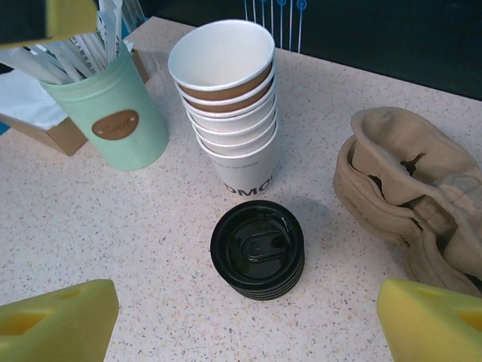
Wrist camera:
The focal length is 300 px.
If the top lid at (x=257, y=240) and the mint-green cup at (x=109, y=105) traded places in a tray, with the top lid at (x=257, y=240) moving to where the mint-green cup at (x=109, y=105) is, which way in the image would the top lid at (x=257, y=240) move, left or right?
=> Left
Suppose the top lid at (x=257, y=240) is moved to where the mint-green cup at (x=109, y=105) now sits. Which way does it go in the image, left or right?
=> Left
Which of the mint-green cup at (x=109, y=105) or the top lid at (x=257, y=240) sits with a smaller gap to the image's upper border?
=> The mint-green cup
